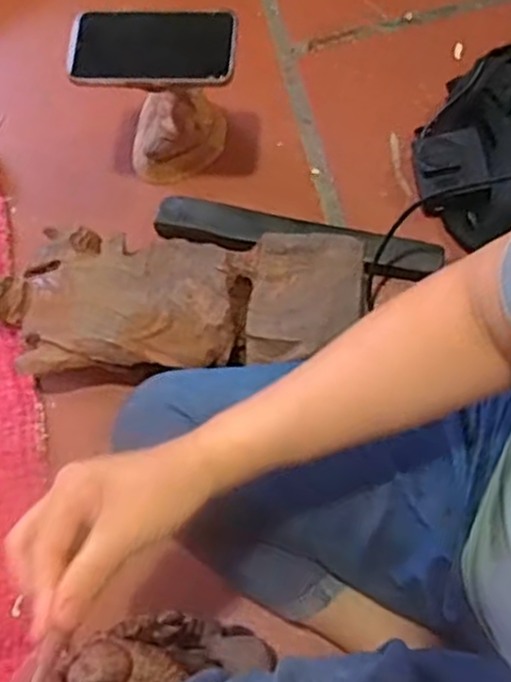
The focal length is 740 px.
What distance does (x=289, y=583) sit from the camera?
2.022 ft

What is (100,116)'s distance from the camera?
0.87m

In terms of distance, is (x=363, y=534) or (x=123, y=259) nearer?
(x=363, y=534)

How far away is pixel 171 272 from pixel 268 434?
0.30 m

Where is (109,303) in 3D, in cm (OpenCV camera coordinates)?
(-13.6, -3.6, 70.7)

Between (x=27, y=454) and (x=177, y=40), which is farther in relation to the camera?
(x=27, y=454)

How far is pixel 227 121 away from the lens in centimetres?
84.2

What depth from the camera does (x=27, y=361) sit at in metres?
0.71

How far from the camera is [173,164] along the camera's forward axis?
32.15 inches

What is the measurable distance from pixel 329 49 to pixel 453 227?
0.28 meters

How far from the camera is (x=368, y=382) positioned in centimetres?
43.0

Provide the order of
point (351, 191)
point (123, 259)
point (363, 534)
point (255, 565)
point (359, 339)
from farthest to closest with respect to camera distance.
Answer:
point (351, 191) → point (123, 259) → point (255, 565) → point (363, 534) → point (359, 339)

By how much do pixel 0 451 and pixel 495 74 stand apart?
2.070 feet

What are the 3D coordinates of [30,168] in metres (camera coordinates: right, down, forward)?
(-0.255, -0.198, 0.852)

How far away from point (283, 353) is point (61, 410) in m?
0.24

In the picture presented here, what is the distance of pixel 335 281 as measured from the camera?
677 mm

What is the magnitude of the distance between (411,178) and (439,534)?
1.306 feet

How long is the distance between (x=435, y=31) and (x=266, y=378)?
48.2 centimetres

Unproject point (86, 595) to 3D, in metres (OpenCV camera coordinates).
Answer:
(-0.088, 0.132, 0.405)

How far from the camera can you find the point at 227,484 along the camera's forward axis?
1.425ft

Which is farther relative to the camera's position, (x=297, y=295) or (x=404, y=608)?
(x=297, y=295)

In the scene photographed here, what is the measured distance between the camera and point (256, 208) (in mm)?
807

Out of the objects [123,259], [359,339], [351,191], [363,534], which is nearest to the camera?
[359,339]
